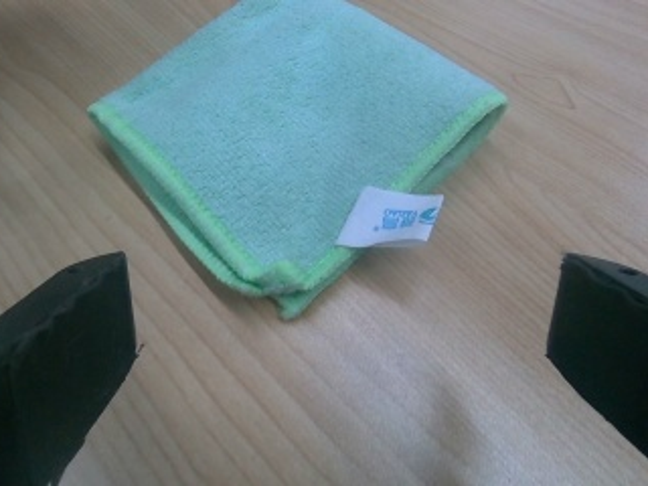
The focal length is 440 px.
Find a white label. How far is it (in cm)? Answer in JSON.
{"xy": [391, 217], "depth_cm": 14.2}
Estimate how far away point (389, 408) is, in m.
0.14
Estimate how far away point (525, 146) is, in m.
0.18
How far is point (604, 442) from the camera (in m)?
0.13
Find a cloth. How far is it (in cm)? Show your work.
Position in the image: (288, 130)
Edges: (170, 230), (429, 49)
Size in pixels = √((429 - 170)² + (230 - 49)²) = 316 px
Physical size ≈ 12.2 cm
Depth = focal length · physical size / size in pixels = 440 · 12.2 / 316 = 17.0 cm
